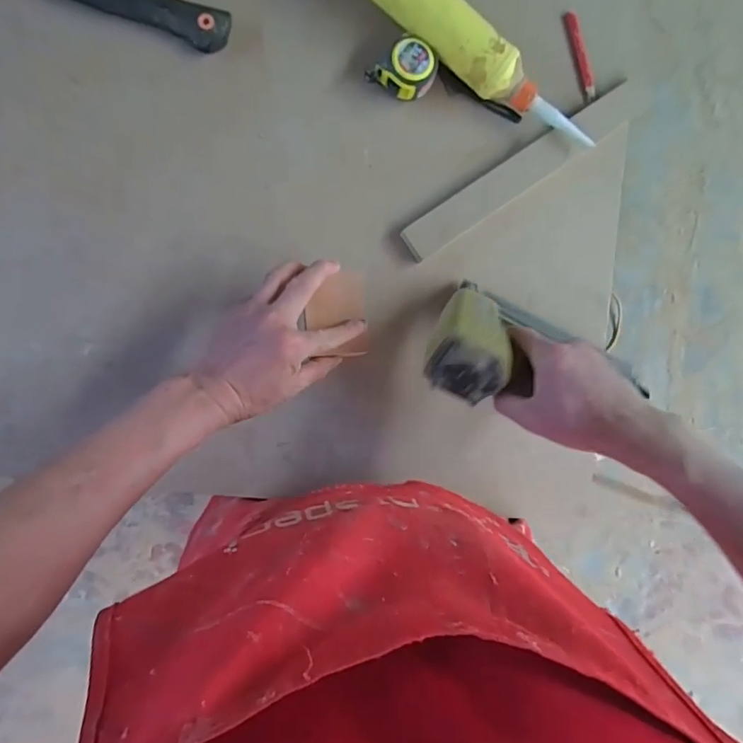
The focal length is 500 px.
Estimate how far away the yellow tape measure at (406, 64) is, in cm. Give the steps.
Opposite edges: (428, 45), (386, 89)
True size ~ 6.4 cm
Size in the image = sqrt((428 - 386)**2 + (89 - 45)**2) = 61 px
Distance from the camera = focal length * true size / size in the image = 500 * 6.4 / 61 = 52.5 cm
